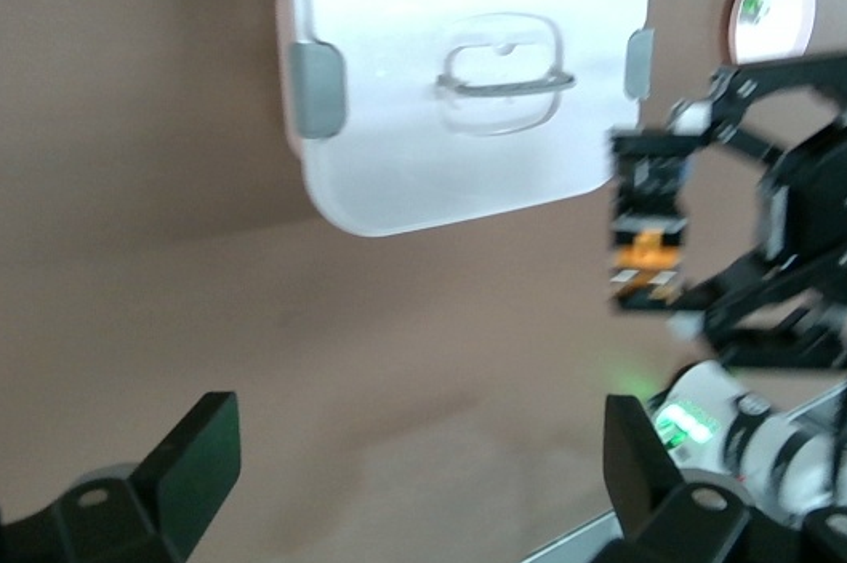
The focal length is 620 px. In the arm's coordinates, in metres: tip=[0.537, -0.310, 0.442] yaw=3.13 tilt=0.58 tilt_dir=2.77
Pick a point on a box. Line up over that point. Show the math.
Box: at (471, 75)
Where the gripper would land: (177, 147)
Error right in the image ≈ 0.200 m
Error up in the image ≈ 0.058 m
Image right, in the arm's axes = (cos(yaw), sin(yaw)) = (cos(3.13), sin(3.13)) = (-1.000, 0.012)
Image up, in the arm's axes = (-sin(yaw), cos(yaw)) = (-0.012, -1.000)
Move = error right × image right + error up × image up = 0.200 × (-1.000, 0.012) + 0.058 × (-0.012, -1.000) = (-0.201, -0.056) m
New position = tip + move = (0.537, -0.310) + (-0.201, -0.056) = (0.336, -0.366) m
Length of the move = √((-0.201)² + (-0.056)²) = 0.209 m
Lined up before the move (within 0.02 m)? 0.209 ≥ 0.02, so no
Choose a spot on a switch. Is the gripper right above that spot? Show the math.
Switch: at (647, 259)
Where the gripper would land: (177, 147)
Error right in the image ≈ 0.170 m
Error up in the image ≈ -0.017 m
Image right, in the arm's axes = (cos(yaw), sin(yaw)) = (cos(3.13), sin(3.13)) = (-1.000, 0.012)
Image up, in the arm's axes = (-sin(yaw), cos(yaw)) = (-0.012, -1.000)
Move = error right × image right + error up × image up = 0.170 × (-1.000, 0.012) + (-0.017) × (-0.012, -1.000) = (-0.170, 0.019) m
New position = tip + move = (0.537, -0.310) + (-0.170, 0.019) = (0.367, -0.291) m
Length of the move = √((-0.170)² + 0.019²) = 0.171 m
Lined up (within 0.02 m)? 0.171 ≥ 0.02, so no
